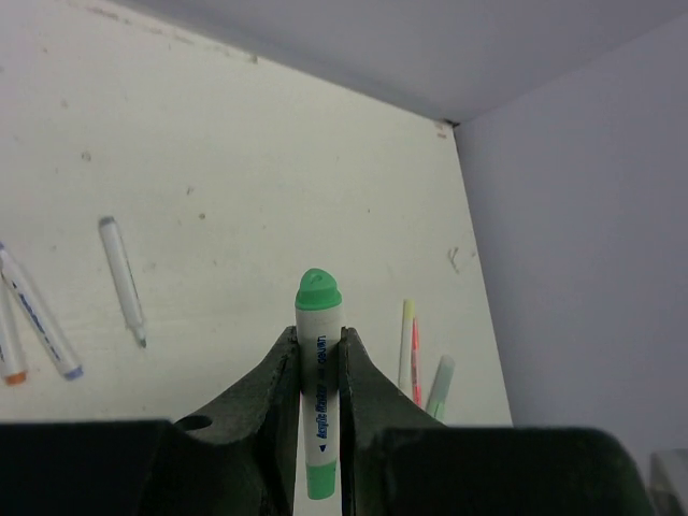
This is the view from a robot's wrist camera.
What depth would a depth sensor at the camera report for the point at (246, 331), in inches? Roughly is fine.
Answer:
16
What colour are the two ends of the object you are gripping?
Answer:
Green
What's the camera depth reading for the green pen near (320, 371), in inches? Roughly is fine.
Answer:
5
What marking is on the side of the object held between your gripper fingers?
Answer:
It has dark printed lettering running along its length.
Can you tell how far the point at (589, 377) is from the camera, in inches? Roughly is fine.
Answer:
28
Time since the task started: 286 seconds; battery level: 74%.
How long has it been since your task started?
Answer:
286 seconds
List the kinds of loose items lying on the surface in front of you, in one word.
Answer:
Pens
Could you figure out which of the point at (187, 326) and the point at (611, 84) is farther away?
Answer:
point at (611, 84)
